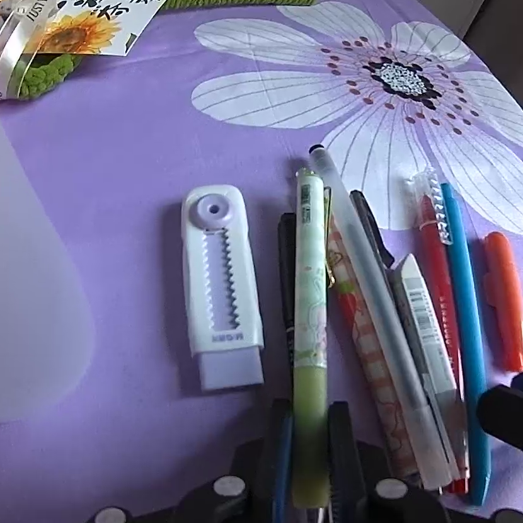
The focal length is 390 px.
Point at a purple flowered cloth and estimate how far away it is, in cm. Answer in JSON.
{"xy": [138, 169], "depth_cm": 15.1}
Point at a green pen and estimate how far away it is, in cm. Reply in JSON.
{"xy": [310, 307], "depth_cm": 12.4}
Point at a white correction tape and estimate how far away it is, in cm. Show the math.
Position in the image: (223, 288)
Endpoints: (184, 292), (256, 282)
Span in pixels = √((256 − 184)² + (292 − 282)²) = 73 px
Actual span ≈ 2.4 cm
Distance = focal length × actual span / span in pixels = 390 × 2.4 / 73 = 12.8 cm
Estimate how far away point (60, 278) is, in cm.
12.6
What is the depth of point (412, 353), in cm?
13.4
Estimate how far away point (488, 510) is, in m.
0.13
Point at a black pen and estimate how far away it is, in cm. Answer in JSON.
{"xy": [288, 256], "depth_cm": 14.0}
